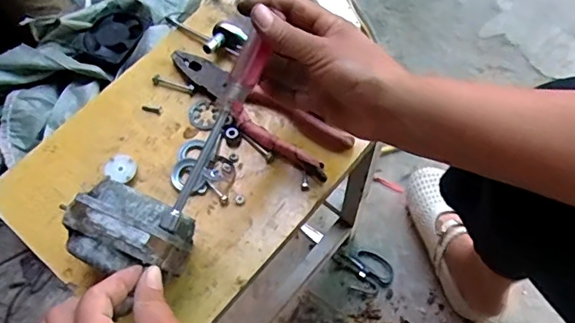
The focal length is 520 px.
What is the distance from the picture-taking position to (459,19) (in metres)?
1.135

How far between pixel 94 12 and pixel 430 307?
81.6 centimetres

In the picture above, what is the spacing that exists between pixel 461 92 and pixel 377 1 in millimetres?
849

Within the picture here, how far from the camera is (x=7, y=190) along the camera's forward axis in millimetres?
463

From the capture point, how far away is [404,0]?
3.772ft

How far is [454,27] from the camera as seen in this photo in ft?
3.675

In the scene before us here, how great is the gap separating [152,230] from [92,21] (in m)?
0.770

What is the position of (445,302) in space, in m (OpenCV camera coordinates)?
(0.253, 0.226, 0.837)

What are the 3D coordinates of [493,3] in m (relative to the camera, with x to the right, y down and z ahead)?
(0.451, -0.347, 1.143)

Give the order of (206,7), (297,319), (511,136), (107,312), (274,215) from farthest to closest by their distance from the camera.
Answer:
(297,319) → (206,7) → (274,215) → (511,136) → (107,312)

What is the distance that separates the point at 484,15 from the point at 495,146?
0.882 meters

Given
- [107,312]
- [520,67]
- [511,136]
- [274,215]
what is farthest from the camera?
[520,67]

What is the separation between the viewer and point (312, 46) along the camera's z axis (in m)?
0.365

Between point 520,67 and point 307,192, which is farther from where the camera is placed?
point 520,67

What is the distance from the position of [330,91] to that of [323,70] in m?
0.018

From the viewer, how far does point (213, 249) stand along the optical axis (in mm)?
441

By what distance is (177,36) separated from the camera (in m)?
0.534

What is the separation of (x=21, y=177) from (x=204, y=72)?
191 millimetres

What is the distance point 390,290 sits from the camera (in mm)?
844

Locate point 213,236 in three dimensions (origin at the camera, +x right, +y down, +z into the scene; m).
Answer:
(-0.063, 0.064, 0.445)

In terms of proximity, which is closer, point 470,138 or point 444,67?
point 470,138

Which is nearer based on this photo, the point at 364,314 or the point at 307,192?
the point at 307,192

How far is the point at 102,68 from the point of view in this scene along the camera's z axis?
952mm
